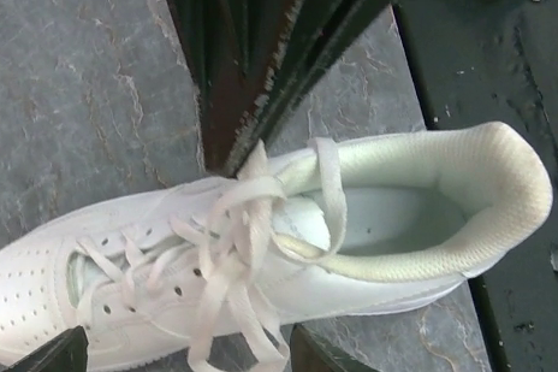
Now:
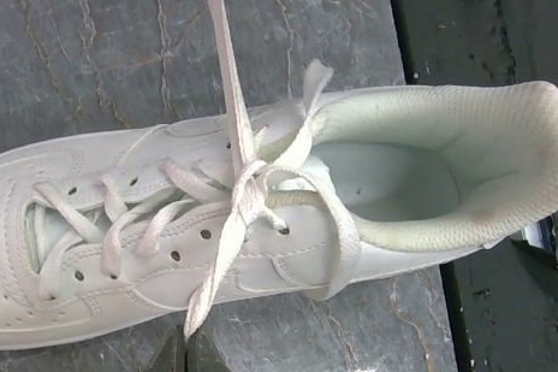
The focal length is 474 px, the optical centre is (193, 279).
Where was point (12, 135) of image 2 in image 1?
[77, 201]
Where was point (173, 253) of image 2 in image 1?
[176, 289]
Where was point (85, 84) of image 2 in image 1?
[134, 156]
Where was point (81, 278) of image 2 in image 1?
[108, 311]
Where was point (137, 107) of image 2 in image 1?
[176, 171]
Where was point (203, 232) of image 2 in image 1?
[195, 271]
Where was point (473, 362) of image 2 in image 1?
out of view
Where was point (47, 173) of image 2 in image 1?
[89, 229]
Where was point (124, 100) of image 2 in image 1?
[166, 166]
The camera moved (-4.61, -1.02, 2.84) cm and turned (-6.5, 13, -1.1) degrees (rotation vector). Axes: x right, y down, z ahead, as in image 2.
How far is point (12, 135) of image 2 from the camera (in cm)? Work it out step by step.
In image 1: (77, 201)
Lens distortion: small
Corrected for the turn = (77, 201) rotated by (6.5, -13, 1.1) degrees = (-49, 131)
Shift in x = -49 − 12 = -61 px
Pixels from centre = -49 − 193 = -242 px
Depth = (focal length × move right − pixels from centre × move ahead) ÷ shift = (474 × (-4.61) − (-242) × 2.84) ÷ (-61) = (-2185.14 − (-687.28)) ÷ (-61) = -1497.86 ÷ (-61) = 24.6 cm
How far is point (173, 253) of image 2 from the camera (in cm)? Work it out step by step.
In image 1: (176, 289)
Lens distortion: small
Corrected for the turn = (176, 289) rotated by (6.5, -13, 1.1) degrees = (65, 233)
Shift in x = 65 − 173 = -108 px
Pixels from centre = 65 − 193 = -128 px
Depth = (focal length × move right − pixels from centre × move ahead) ÷ shift = (474 × (-4.61) − (-128) × 2.84) ÷ (-108) = (-2185.14 − (-363.52)) ÷ (-108) = -1821.62 ÷ (-108) = 16.9 cm
